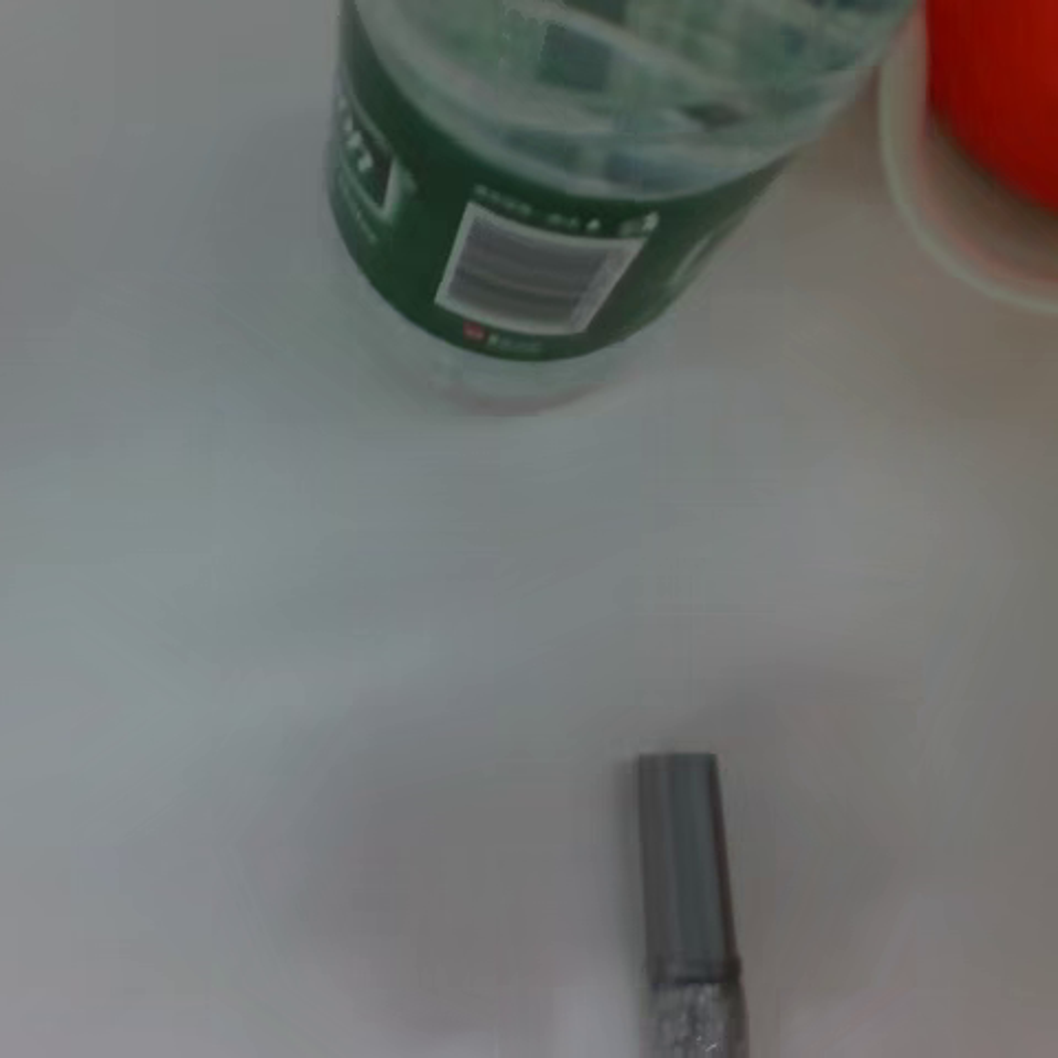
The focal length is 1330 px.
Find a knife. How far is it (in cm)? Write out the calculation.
Location: (684, 884)
Edges: (645, 907), (731, 904)
Apparent size = √((731 - 645)² + (907 - 904)²) = 86 px
Real size ≈ 1.2 cm
Distance = focal length × real size / apparent size = 1330 × 1.2 / 86 = 18.6 cm
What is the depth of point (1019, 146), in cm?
21.2
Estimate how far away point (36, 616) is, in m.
0.208
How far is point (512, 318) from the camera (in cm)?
18.0
